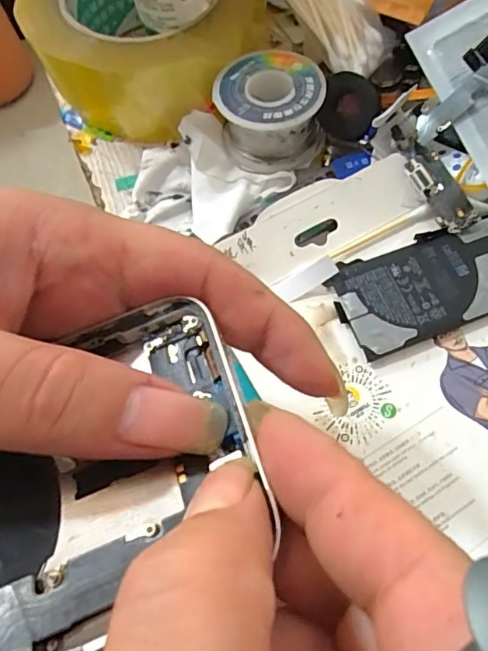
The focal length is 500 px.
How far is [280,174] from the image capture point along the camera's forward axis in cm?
24.9

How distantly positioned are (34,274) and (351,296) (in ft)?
0.419

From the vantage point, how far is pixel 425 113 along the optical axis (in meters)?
0.226

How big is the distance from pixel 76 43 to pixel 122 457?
221 millimetres

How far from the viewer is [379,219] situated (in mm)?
227

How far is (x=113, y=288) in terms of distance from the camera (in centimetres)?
13.0

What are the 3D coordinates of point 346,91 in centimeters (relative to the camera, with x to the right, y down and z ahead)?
(5.3, -11.9, 24.3)

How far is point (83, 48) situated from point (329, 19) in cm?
12.0

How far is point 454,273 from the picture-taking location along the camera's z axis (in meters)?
0.207

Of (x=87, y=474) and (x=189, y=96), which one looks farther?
(x=189, y=96)

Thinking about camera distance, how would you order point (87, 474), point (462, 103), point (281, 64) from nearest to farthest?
1. point (87, 474)
2. point (462, 103)
3. point (281, 64)

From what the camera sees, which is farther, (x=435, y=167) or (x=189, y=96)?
(x=189, y=96)

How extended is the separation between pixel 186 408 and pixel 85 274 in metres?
0.041

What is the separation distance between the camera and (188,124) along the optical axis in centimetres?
25.3

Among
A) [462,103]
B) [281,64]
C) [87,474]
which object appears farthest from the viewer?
[281,64]

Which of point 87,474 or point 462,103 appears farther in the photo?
point 462,103

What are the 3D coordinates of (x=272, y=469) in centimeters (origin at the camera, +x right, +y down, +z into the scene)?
(0.7, 2.9, 10.4)

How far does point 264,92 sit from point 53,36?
10.6cm

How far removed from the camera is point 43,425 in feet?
0.346

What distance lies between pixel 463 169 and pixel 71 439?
19.9 cm

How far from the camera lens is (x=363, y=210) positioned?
228 millimetres

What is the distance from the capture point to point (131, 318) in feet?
0.443

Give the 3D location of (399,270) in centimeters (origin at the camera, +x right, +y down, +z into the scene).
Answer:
(7.0, -2.5, 21.1)
